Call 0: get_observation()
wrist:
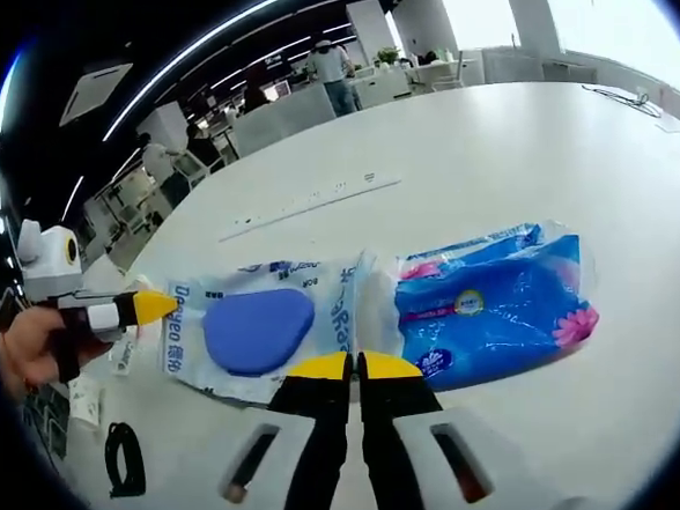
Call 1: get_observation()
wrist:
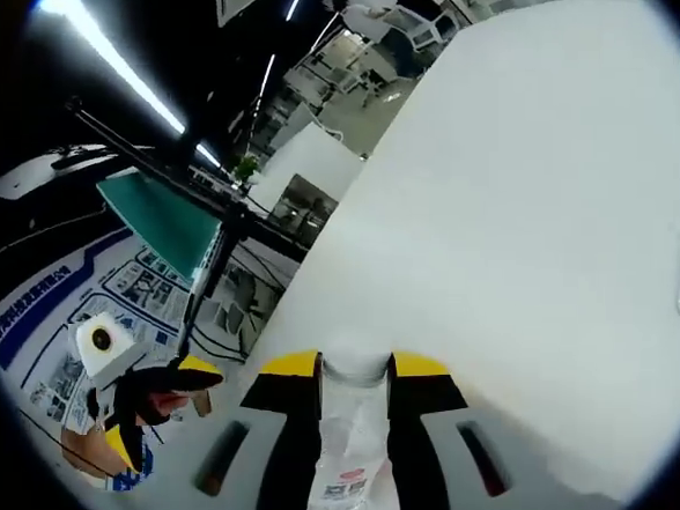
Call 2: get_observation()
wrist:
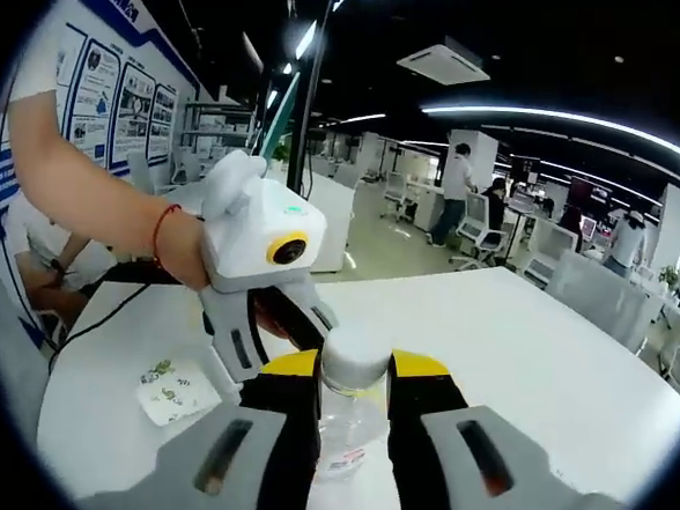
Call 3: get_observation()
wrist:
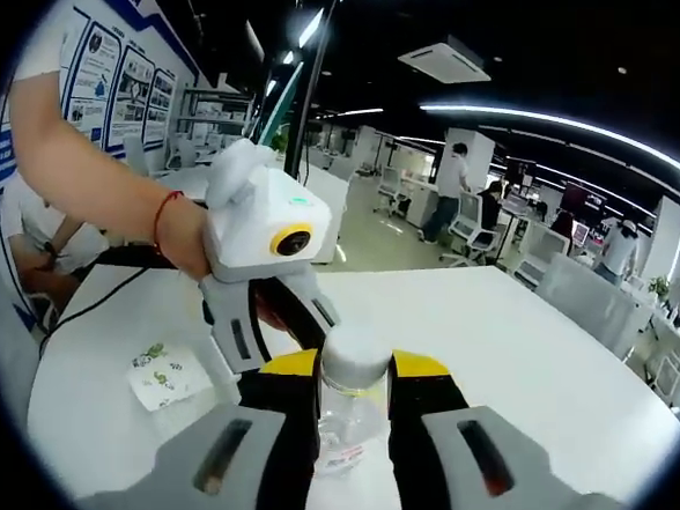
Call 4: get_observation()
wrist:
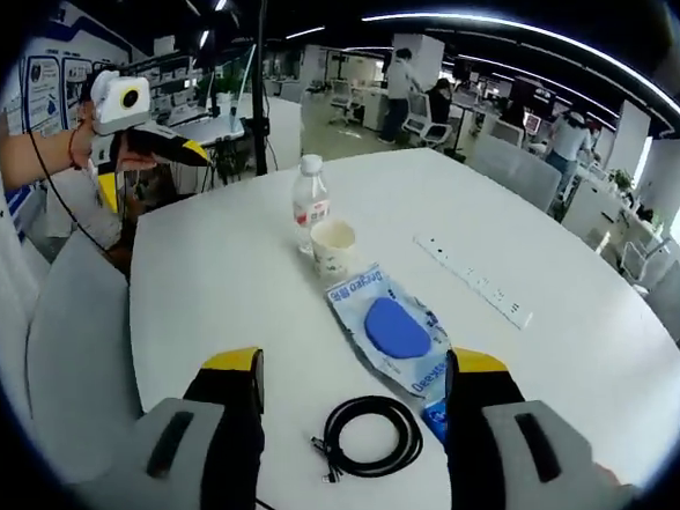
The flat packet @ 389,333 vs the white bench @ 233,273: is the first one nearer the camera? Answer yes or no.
Yes
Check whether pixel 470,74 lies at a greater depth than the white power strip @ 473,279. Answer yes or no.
Yes
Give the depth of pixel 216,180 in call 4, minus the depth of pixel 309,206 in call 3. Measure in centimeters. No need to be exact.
173 cm
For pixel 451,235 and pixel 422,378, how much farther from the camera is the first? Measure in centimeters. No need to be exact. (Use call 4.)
26 cm
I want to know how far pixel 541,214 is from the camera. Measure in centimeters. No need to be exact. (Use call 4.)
67 cm
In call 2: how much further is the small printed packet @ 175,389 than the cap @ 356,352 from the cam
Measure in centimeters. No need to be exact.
6 cm
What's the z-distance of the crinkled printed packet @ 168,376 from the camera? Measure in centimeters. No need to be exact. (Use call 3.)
16 cm
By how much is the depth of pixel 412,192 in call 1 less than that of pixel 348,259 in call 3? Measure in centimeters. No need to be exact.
215 cm
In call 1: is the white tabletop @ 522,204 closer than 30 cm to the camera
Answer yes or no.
Yes
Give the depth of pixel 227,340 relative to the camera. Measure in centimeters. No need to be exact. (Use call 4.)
31 cm
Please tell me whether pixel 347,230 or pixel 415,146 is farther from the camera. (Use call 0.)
Pixel 415,146
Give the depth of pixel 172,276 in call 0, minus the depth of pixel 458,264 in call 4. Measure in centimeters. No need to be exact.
-11 cm
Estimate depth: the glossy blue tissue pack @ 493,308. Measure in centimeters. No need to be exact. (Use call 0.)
12 cm
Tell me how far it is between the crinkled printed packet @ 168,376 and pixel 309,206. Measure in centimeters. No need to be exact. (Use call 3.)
20 cm
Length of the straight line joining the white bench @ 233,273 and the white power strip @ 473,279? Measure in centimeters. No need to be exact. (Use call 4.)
45 cm
